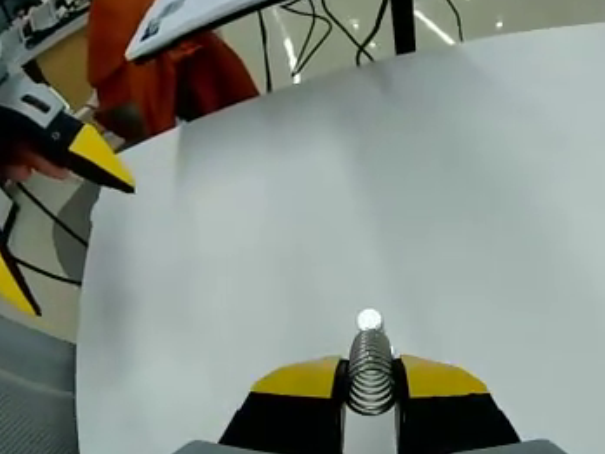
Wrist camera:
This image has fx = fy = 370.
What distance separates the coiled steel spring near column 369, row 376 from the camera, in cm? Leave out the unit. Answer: 11.0
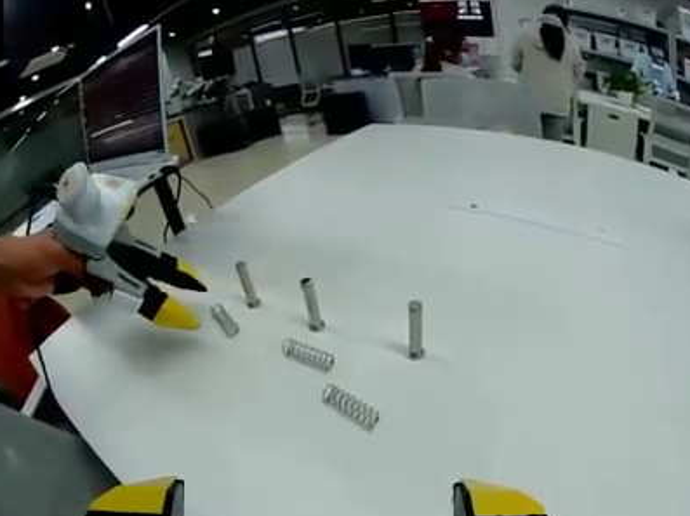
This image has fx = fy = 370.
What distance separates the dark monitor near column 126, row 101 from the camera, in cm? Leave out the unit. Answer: 54.9
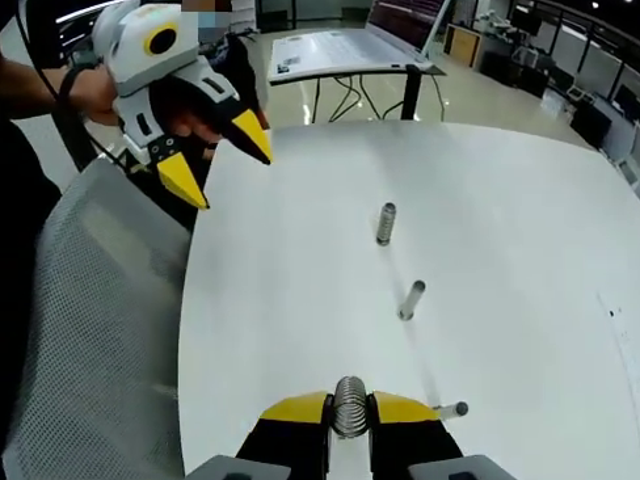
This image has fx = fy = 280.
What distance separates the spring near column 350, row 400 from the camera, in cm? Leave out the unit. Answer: 10.5
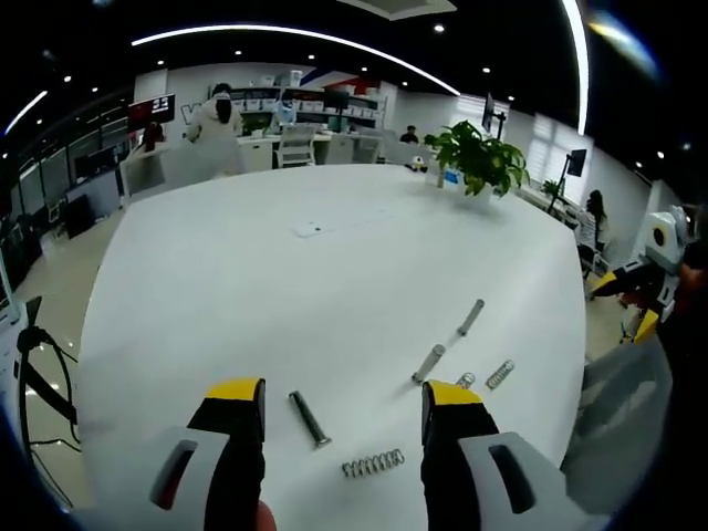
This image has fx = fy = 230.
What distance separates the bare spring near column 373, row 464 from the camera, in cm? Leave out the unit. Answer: 15.3
